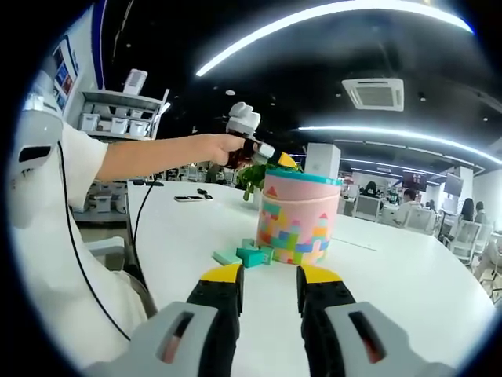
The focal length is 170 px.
Q1. I need the bucket near <299, 208> at the phone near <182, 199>. Do I move it left or right in the picture?
A1. left

Q2. Considering only width, is the bucket near <299, 208> too wide to pass between fingers opened to 31 cm?
A2. no

Q3. If the gripper picked up the phone, would it bring it closer to the camera or farther from the camera to place it at the bucket near <299, 208>?
A3. closer

